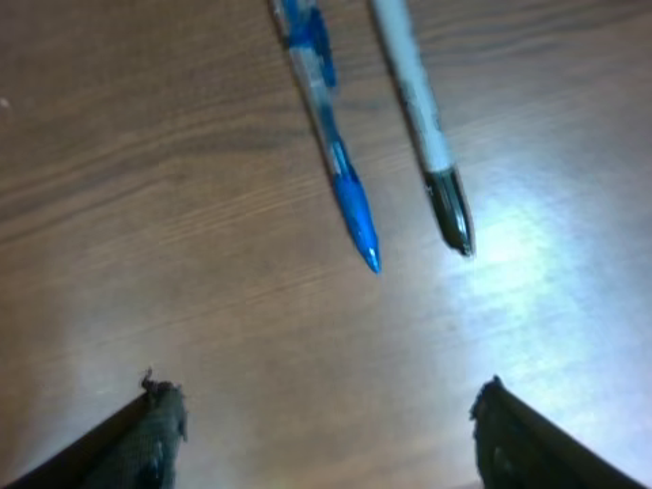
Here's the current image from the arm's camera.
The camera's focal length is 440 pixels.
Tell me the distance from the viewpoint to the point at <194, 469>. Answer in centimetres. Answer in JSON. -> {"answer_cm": 29.9}
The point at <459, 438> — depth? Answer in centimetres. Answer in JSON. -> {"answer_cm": 30.7}
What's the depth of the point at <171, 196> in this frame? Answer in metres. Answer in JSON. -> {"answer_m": 0.207}
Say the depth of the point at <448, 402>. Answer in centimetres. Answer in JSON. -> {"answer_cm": 28.8}
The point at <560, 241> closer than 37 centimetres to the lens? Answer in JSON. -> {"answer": true}
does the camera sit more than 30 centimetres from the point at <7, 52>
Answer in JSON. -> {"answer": false}
